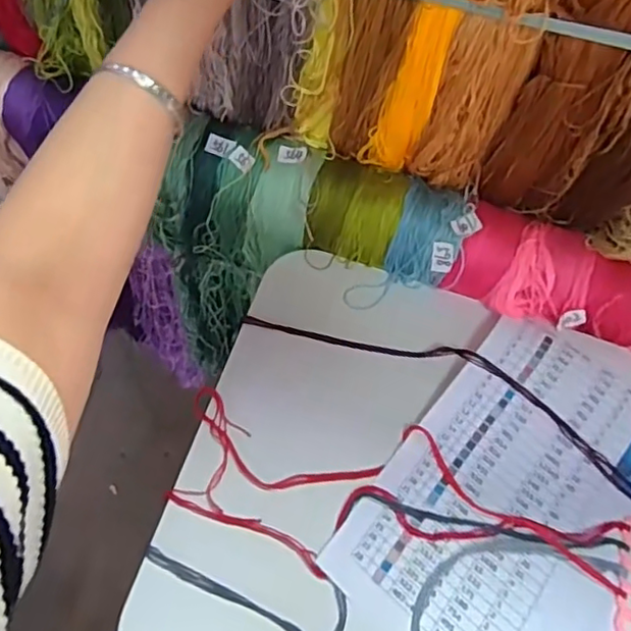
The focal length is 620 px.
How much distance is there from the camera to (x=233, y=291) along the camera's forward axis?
2.431 feet

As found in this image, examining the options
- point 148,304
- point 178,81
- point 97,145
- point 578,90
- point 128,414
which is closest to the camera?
point 97,145

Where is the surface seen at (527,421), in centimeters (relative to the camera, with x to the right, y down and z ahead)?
(17.0, 7.8, 56.2)

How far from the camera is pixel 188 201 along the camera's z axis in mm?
609

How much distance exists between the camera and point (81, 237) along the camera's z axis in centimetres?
30.2

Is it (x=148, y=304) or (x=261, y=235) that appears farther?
(x=148, y=304)

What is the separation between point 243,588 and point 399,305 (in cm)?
26.5

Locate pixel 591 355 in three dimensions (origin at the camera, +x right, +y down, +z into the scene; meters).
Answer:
(0.232, 0.025, 0.579)

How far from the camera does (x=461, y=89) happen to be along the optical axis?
19.07 inches

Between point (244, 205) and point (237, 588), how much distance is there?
32.0cm

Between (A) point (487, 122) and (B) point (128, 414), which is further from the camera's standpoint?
(B) point (128, 414)

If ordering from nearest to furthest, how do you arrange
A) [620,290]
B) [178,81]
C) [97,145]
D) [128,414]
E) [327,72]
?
[97,145]
[178,81]
[327,72]
[620,290]
[128,414]

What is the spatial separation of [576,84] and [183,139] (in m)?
0.35

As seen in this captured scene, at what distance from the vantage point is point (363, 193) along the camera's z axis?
0.58 m

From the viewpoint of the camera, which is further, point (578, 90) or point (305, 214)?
point (305, 214)

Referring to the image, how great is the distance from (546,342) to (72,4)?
0.54 m

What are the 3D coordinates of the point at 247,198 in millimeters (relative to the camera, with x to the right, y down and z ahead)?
(-68, -118, 596)

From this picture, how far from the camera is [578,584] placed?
52.6 cm

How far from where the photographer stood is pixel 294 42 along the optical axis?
0.48 metres

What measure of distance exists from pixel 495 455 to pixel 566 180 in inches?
9.33

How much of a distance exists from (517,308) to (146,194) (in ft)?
1.19

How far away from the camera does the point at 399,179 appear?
0.59 m

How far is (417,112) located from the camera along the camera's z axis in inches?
20.56
